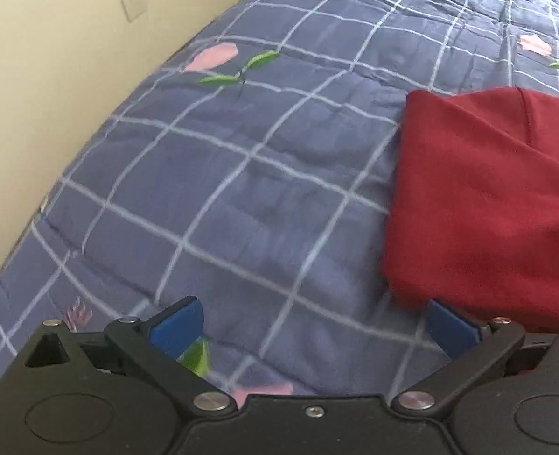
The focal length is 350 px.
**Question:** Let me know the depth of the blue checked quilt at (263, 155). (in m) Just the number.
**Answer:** 0.214

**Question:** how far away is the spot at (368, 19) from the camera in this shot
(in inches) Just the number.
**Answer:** 11.5

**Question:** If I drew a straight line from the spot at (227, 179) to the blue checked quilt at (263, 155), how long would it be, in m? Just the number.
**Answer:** 0.027

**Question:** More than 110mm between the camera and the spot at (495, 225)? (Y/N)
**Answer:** Y

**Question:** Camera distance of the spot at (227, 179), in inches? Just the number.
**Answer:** 8.2

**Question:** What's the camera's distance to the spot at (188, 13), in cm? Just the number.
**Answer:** 107.8

